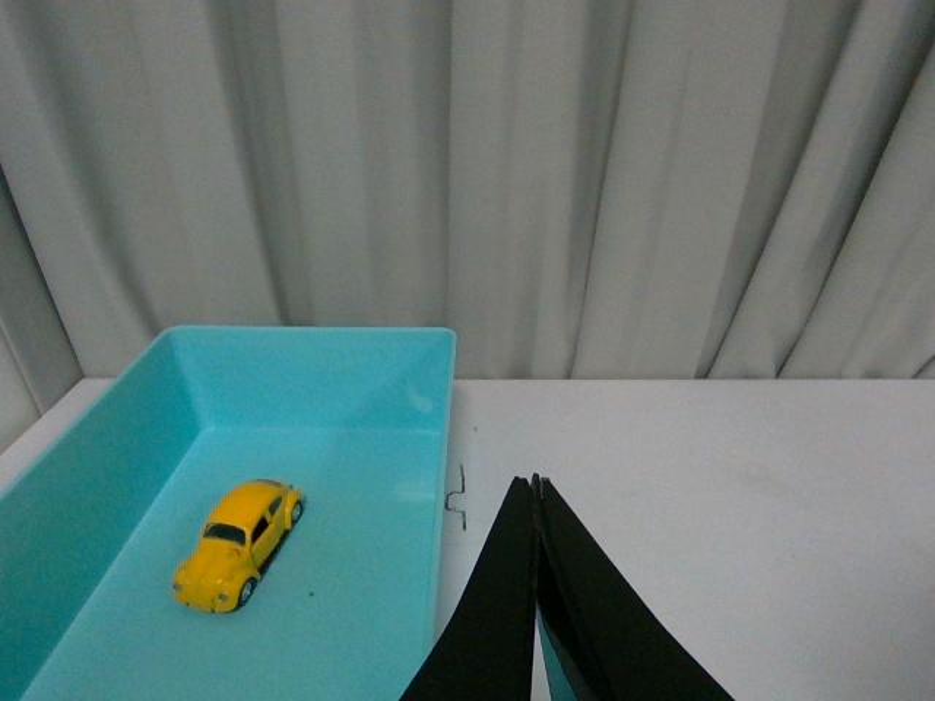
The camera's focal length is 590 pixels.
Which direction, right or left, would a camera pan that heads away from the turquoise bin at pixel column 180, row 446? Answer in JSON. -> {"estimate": "right"}
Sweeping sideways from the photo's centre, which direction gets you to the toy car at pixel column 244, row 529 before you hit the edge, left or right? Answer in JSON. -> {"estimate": "left"}
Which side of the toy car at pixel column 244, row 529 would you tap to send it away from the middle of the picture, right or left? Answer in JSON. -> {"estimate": "right"}
